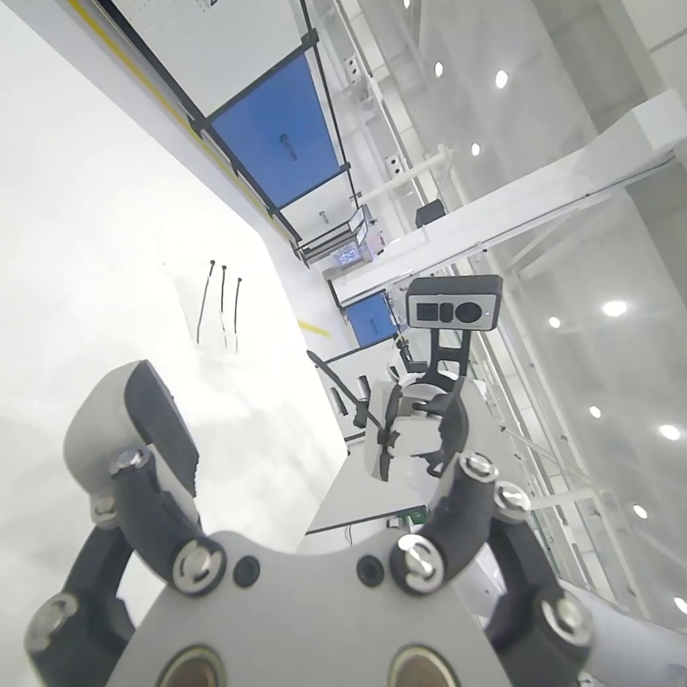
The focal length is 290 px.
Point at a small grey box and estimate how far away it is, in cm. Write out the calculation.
Location: (436, 301)
Edge pixels: (452, 328), (454, 276)
Size in the image = sqrt((454 - 452)^2 + (328 - 276)^2) = 52 px
Actual size ≈ 4.3 cm
Distance = focal length * actual size / size in the image = 290 * 4.3 / 52 = 24.0 cm
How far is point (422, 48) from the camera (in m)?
3.739
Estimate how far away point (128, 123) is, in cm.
36.1
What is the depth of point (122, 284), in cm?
26.6
